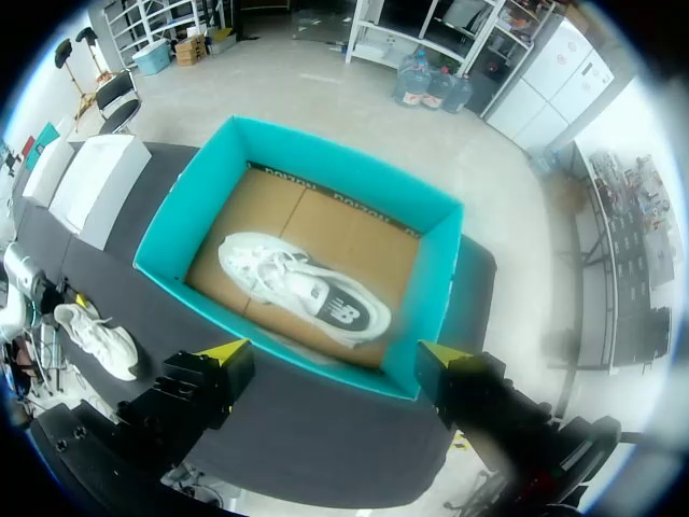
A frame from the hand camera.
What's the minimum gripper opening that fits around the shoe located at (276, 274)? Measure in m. 0.074 metres
